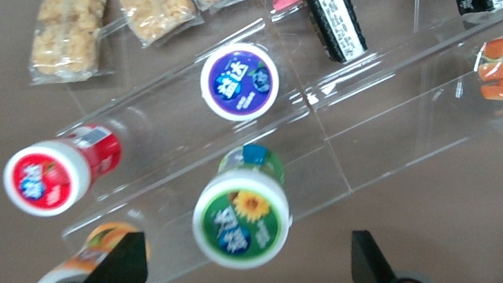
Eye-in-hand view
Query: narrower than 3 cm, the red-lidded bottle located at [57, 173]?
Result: No
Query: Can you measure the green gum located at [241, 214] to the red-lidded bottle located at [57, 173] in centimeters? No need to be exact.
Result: Between the green gum and the red-lidded bottle located at [57, 173], the distance is 16 cm.
